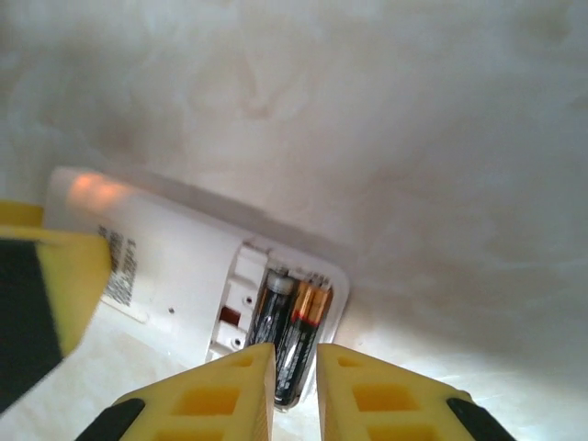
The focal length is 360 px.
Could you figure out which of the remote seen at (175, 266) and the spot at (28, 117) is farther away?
spot at (28, 117)
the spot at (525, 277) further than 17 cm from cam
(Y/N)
N
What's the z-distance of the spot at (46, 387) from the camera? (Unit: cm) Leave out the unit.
18.1
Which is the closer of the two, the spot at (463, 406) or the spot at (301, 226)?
spot at (463, 406)
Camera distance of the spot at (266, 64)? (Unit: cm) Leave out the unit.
12.5
